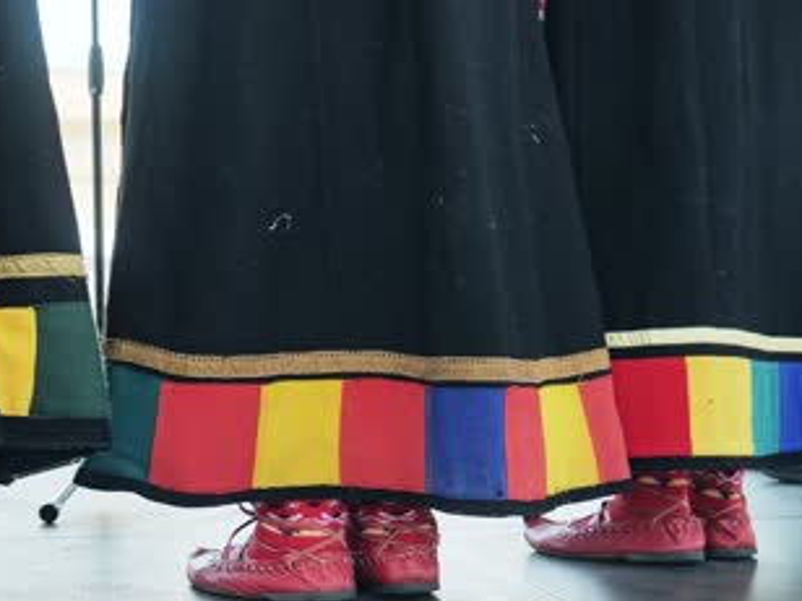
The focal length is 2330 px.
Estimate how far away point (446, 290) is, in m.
3.223
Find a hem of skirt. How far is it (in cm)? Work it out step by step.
Location: (347, 495)
Edge pixels: (76, 480), (623, 490)
Size in the image = sqrt((623 - 76)^2 + (490 - 480)^2) = 547 px
Actual size ≈ 77.5 cm
Depth = focal length * actual size / size in the image = 2330 * 77.5 / 547 = 330.1 cm
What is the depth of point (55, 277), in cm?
306.3
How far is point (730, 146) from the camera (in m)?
3.568
